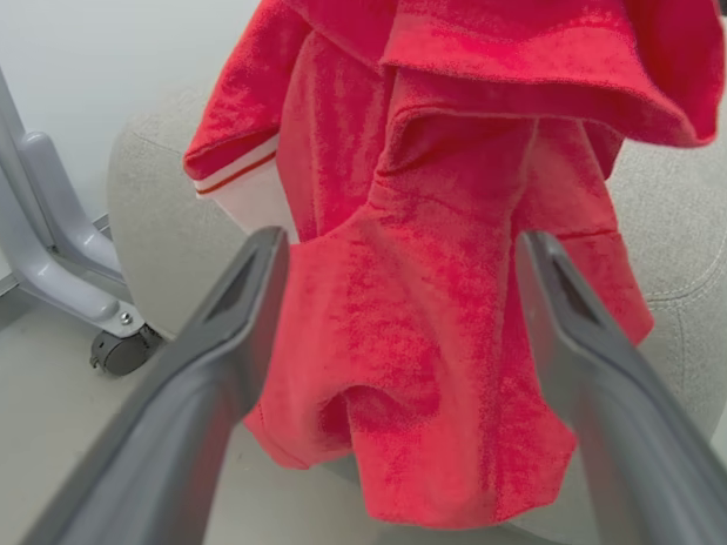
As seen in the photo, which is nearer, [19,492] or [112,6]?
[19,492]

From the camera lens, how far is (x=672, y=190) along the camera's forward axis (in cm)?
39.5

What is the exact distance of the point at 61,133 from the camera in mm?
753

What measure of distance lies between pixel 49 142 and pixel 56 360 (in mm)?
278

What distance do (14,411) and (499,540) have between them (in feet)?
1.841

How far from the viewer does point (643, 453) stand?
0.224 feet

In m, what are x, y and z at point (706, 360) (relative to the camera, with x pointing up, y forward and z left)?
(-0.056, 0.366, -0.221)

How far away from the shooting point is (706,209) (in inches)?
15.48

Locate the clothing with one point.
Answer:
(455, 166)

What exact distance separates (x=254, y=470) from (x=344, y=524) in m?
0.113

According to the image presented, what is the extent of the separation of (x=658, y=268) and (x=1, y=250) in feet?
2.464

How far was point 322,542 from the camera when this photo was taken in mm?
580

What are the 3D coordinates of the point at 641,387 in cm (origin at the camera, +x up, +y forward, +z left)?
(-1.5, 7.5, -3.6)

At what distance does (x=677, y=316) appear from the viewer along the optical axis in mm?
353

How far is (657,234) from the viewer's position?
369 millimetres

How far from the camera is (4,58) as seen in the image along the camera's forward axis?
25.79 inches

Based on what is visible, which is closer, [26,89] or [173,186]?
[173,186]
